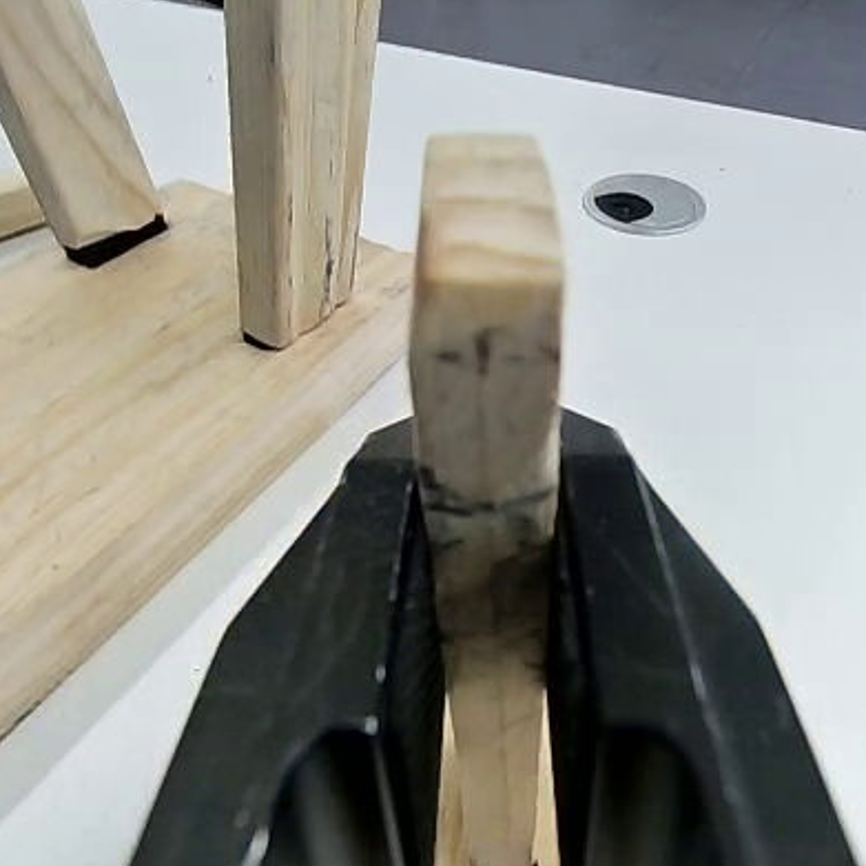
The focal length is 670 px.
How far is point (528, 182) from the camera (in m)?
0.067
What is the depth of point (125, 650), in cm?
16.8
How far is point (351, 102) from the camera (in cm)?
17.8
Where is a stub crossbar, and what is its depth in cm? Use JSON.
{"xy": [488, 282], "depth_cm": 5.7}
